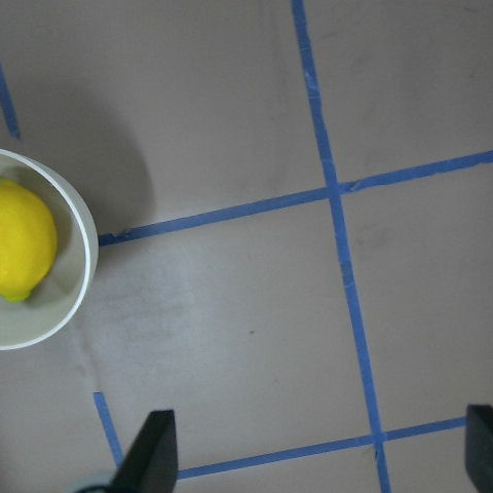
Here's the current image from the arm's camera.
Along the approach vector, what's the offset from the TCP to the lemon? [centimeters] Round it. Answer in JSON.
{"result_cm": 19}
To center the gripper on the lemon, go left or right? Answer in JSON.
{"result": "left"}
